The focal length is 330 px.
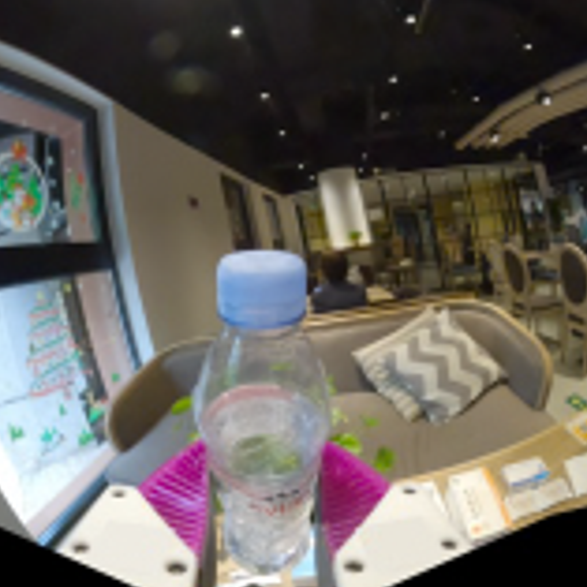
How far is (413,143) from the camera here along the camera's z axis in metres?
5.204

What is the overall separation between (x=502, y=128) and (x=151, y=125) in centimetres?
507.2

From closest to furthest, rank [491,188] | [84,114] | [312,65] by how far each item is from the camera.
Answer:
[84,114], [312,65], [491,188]

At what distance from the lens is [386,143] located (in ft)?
17.223

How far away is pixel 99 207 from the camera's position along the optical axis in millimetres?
1555

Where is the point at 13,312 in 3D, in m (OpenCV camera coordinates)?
(-1.063, 0.053, 0.899)

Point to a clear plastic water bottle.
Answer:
(263, 413)

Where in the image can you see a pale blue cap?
(263,286)

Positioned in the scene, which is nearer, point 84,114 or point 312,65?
point 84,114

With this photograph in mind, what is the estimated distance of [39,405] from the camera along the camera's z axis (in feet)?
3.060

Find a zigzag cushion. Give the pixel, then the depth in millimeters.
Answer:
(428, 357), 1188 millimeters

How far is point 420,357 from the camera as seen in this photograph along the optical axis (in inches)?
47.18

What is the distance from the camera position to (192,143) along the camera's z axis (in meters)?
2.836

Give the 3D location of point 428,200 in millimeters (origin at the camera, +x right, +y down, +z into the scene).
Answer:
(2473, -1715, 5439)

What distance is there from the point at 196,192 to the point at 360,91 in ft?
7.237

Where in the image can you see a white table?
(555, 450)

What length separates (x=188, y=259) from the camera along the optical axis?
2.406 m

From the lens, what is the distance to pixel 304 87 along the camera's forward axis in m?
2.949

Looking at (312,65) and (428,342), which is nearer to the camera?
(428,342)

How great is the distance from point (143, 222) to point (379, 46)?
100.89 inches

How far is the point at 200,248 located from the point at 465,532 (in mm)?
2684
